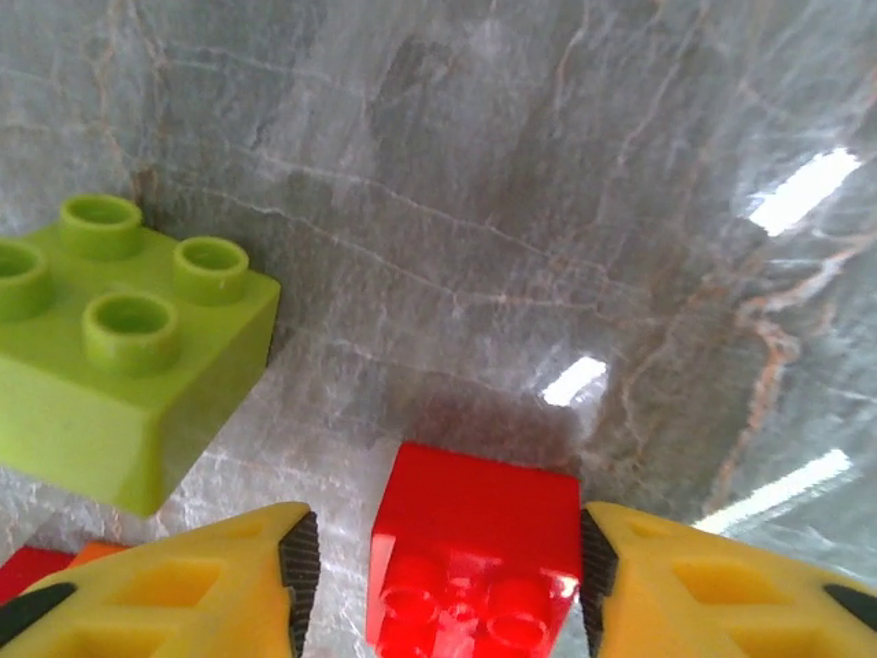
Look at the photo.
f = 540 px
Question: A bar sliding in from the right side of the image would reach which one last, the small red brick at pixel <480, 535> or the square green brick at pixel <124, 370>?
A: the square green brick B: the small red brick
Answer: A

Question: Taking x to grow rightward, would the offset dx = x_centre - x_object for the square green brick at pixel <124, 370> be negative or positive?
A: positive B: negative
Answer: A

